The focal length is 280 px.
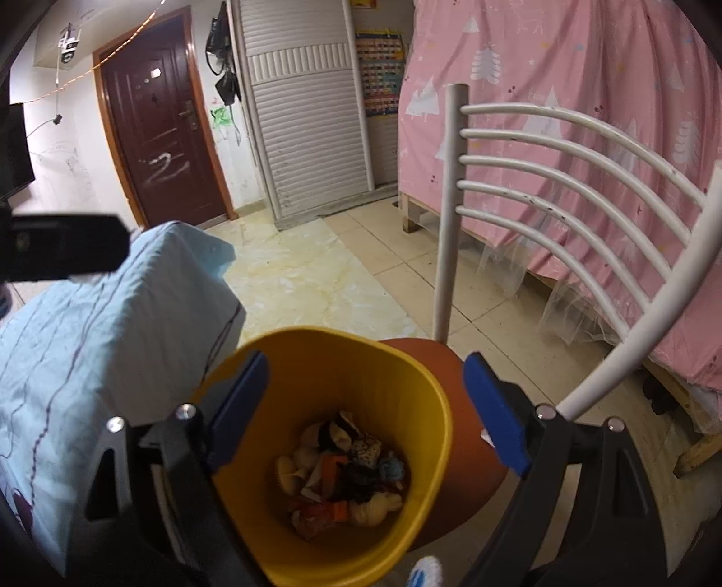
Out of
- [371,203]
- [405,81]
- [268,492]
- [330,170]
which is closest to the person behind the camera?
[268,492]

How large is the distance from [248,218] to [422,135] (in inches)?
63.80

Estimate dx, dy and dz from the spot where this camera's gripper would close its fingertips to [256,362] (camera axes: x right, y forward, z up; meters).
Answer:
(-0.043, -0.031, 0.007)

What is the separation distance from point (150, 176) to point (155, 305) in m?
2.399

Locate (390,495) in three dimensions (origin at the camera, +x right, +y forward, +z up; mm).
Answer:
(32, 279, -269)

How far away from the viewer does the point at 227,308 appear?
32.3cm

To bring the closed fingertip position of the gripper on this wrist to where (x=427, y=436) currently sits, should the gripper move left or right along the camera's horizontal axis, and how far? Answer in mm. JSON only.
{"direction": "right", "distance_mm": 56}

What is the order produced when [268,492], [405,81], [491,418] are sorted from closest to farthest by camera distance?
[491,418] < [268,492] < [405,81]

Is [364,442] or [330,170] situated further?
[330,170]

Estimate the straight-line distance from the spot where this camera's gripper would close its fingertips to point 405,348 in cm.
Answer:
39.8

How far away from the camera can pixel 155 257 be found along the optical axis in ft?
0.656

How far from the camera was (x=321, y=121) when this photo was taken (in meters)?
1.568

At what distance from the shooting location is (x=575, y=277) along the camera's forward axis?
0.706 m

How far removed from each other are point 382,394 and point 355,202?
1.882 meters

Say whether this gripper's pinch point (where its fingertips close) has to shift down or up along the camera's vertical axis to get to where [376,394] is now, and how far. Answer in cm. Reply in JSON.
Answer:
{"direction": "down", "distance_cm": 8.1}

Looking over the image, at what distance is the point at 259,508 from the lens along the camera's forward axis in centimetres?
24.5

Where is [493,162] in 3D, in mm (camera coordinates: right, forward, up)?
(156, 291, 149)

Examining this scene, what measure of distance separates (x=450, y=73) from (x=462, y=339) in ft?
3.692

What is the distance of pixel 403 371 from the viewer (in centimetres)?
23.2

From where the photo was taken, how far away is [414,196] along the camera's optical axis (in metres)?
1.395

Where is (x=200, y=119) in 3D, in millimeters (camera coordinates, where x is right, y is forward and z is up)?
(-1327, 1640, 1324)

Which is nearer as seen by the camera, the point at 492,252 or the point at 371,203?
the point at 492,252

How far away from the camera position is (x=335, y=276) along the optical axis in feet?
4.618

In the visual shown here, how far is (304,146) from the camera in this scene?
63.87 inches

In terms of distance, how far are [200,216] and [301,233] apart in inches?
43.50

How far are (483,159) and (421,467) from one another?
375 mm

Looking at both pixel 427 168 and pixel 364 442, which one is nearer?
pixel 364 442
